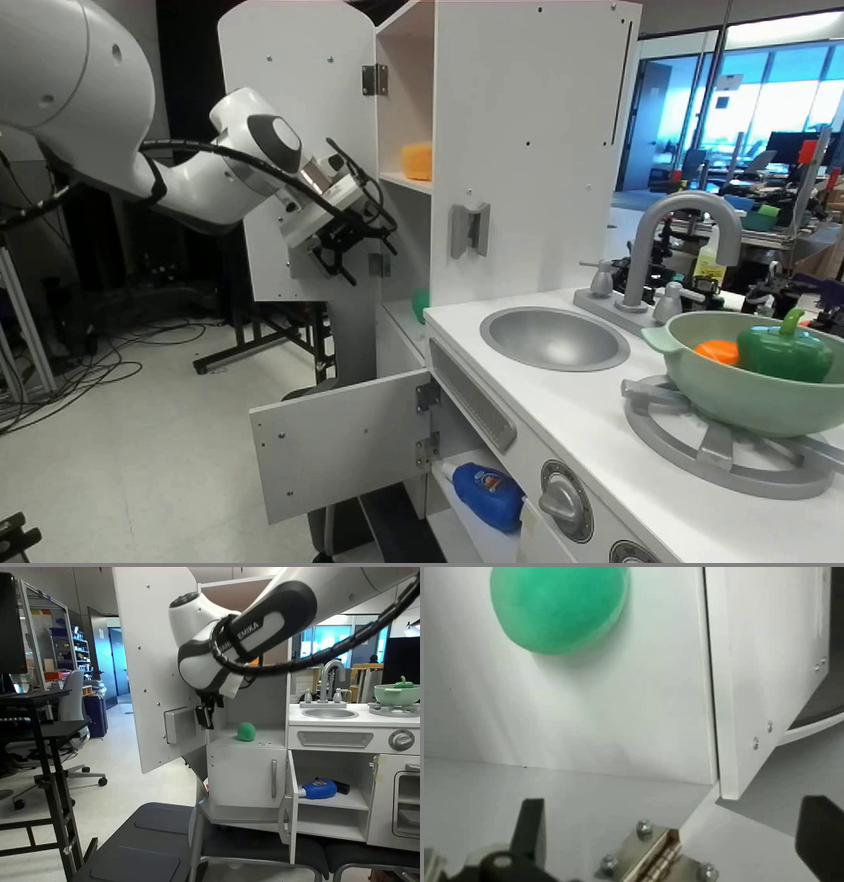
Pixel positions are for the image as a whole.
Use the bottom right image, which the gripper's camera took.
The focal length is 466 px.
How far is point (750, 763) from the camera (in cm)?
26.2
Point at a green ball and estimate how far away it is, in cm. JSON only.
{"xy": [561, 592], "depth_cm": 19.9}
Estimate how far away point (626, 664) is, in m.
0.25
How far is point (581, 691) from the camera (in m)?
0.27
